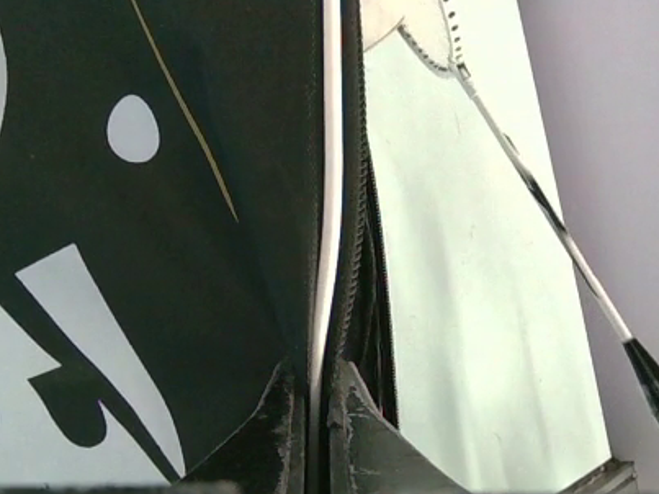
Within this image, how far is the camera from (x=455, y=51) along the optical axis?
2.252 ft

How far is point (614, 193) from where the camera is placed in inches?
32.65

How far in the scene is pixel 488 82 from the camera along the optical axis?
0.737 m

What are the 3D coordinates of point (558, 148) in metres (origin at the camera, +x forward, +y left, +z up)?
(0.879, -0.314, 0.136)

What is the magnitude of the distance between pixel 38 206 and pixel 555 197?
2.399ft

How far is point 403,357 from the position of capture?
0.483 m

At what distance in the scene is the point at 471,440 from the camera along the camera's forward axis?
53.6cm

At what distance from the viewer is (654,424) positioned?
30.89 inches

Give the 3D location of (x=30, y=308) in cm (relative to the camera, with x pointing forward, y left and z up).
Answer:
(23.2, 11.1, -2.2)

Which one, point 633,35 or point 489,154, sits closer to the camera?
point 489,154

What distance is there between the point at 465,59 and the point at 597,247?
32.2 cm

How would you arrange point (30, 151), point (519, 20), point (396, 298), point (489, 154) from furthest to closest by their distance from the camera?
point (519, 20) > point (489, 154) > point (396, 298) > point (30, 151)

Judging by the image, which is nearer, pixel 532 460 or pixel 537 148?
pixel 532 460

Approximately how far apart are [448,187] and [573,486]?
0.359m

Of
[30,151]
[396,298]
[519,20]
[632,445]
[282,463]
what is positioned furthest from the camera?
[519,20]

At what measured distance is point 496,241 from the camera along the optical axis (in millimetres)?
658

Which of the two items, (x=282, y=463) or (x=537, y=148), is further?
(x=537, y=148)

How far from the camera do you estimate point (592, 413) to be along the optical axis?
2.494ft

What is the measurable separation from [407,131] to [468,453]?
0.940 feet

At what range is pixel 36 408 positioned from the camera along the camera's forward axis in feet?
0.740

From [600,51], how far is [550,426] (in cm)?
50.1

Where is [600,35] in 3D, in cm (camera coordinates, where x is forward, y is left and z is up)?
(85.1, -35.8, 27.9)

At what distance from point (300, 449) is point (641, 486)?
33.70 inches
